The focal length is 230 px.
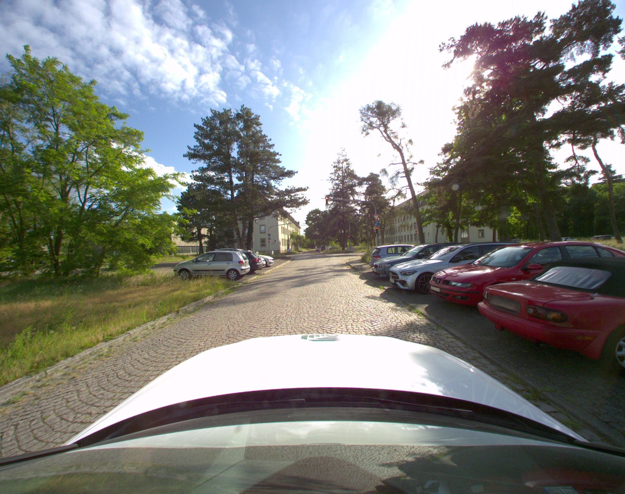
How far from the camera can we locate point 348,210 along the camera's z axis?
169 ft

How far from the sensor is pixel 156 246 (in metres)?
11.6

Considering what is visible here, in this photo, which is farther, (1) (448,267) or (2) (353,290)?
(2) (353,290)

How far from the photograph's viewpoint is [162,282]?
33.7 ft

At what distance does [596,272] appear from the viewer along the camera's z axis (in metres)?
3.10

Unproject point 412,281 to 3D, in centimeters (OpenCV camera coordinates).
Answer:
(294, 110, 717)

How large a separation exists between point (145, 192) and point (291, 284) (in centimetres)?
751

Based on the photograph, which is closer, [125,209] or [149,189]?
[149,189]

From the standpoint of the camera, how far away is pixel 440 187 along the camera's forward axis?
45.2 ft

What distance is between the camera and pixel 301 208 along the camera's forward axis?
105 feet

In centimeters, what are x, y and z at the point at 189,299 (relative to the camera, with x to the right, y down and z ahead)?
(-378, 158, 693)

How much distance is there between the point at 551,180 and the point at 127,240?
20.5 meters

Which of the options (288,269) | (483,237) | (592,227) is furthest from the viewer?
(592,227)

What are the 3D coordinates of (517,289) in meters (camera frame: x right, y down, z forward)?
(2.83, 0.62, 3.30)

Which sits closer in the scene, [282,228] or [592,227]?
[282,228]

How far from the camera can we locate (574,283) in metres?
3.51

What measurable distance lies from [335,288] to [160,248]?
908cm

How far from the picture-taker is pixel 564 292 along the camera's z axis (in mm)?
2969

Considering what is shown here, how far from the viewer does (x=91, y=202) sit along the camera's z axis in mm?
12198

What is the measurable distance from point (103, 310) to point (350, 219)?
4566cm

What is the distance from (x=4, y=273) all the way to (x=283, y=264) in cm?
1649

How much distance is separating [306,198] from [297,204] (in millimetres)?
2186

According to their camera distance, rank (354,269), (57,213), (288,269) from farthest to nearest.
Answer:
(288,269) > (354,269) > (57,213)
